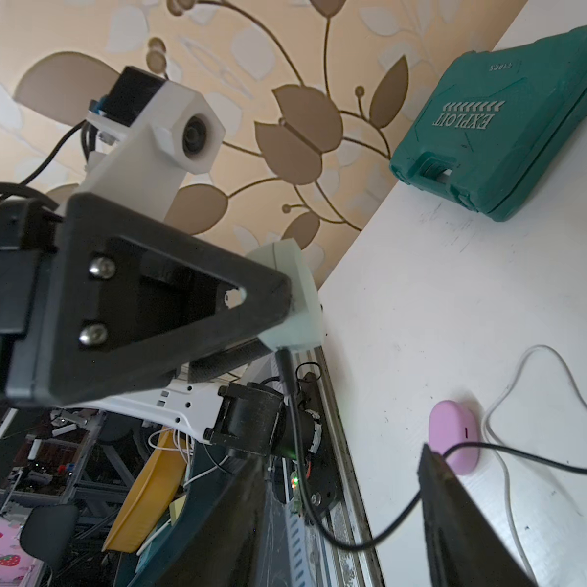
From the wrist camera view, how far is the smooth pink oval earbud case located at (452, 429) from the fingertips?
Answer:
234 mm
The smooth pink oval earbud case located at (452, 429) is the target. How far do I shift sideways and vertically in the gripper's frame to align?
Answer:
right by 101 mm; down by 150 mm
